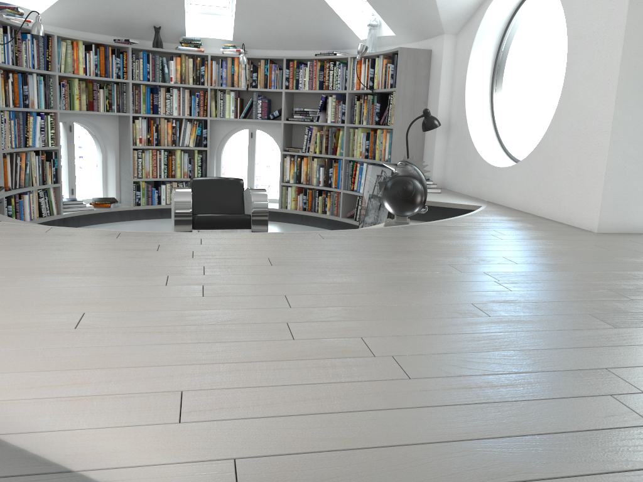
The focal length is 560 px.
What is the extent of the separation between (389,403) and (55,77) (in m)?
5.70

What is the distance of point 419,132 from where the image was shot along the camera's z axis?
5716 mm

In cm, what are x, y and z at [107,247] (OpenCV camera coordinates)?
(-94, 10, 245)

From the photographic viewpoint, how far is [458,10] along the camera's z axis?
4.94 meters

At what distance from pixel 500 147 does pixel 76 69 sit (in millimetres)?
4462

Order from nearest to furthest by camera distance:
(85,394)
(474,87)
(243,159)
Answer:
(85,394), (474,87), (243,159)

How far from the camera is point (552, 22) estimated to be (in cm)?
2827

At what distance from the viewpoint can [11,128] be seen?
5.16 meters

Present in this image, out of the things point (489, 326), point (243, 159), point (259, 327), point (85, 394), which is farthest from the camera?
point (243, 159)

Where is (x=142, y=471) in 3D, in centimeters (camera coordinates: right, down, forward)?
(-30, 41, 93)

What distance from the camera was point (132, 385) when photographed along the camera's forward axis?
1219 millimetres

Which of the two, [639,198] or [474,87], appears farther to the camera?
[474,87]

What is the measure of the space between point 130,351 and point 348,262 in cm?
117

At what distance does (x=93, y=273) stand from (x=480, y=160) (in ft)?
12.0

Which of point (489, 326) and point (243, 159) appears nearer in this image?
point (489, 326)

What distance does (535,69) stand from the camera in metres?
28.9

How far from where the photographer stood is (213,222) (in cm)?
487

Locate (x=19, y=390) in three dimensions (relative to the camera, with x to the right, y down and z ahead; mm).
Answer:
(-637, 350, 1173)

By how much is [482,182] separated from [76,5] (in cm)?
455

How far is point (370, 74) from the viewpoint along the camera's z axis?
6.11m

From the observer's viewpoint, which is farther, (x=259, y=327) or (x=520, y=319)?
(x=520, y=319)

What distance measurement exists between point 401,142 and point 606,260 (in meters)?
3.22

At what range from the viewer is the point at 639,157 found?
134 inches
